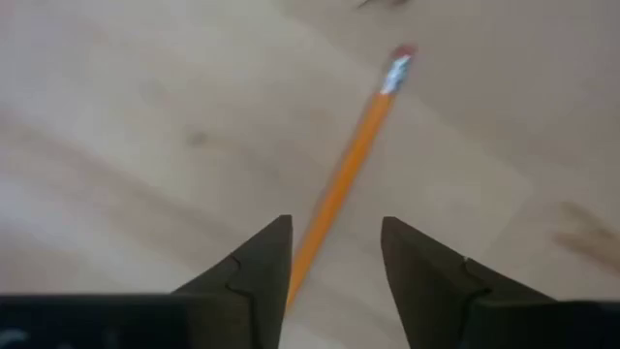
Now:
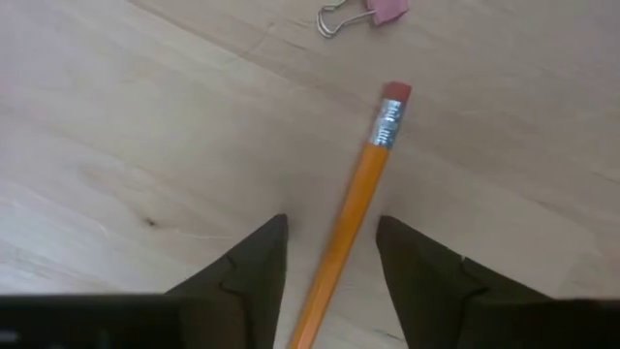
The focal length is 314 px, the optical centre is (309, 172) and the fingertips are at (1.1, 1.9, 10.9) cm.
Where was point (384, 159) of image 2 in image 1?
[389, 101]
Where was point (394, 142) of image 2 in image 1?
[398, 91]
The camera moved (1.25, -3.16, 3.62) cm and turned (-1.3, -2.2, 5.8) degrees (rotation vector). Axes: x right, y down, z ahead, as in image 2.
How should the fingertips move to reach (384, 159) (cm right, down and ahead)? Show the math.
In image 1: (389, 101)
Lens distortion: small
Without the rotation = (389, 101) rotated by (1.3, 2.2, -5.8) degrees = (394, 84)
Disparity in y = 84 − 159 = -75 px
Pixels from centre = 84 − 172 = -88 px
Depth = (focal length × move down − pixels from centre × move ahead) / disparity = (314 × (-3.16) − (-88) × 3.62) / (-75) = (-992.24 − (-318.56)) / (-75) = -673.68 / (-75) = 9.0 cm
Right of the camera = (x − centre x) × depth / focal length = (384 − 309) × 9.0 / 314 = 2.1 cm
Down from the camera = (y − centre y) × depth / focal length = (159 − 172) × 9.0 / 314 = -0.4 cm
From the fingertips = (right, down, depth) − fingertips = (2.1, -0.4, 9.0) − (1.1, 1.9, 10.9) = (1.0, -2.3, -1.9) cm
Would the fingertips close on that exact spot? no
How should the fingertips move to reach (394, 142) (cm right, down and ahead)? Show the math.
In image 1: (398, 91)
Lens distortion: small
Without the rotation = (398, 91) rotated by (1.3, 2.2, -5.8) degrees = (403, 73)
Disparity in y = 73 − 142 = -69 px
Pixels from centre = 73 − 172 = -99 px
Depth = (focal length × move down − pixels from centre × move ahead) / disparity = (314 × (-3.16) − (-99) × 3.62) / (-69) = (-992.24 − (-358.38)) / (-69) = -633.86 / (-69) = 9.2 cm
Right of the camera = (x − centre x) × depth / focal length = (394 − 309) × 9.2 / 314 = 2.5 cm
Down from the camera = (y − centre y) × depth / focal length = (142 − 172) × 9.2 / 314 = -0.9 cm
From the fingertips = (right, down, depth) − fingertips = (2.5, -0.9, 9.2) − (1.1, 1.9, 10.9) = (1.4, -2.8, -1.7) cm
Would the fingertips close on that exact spot? no
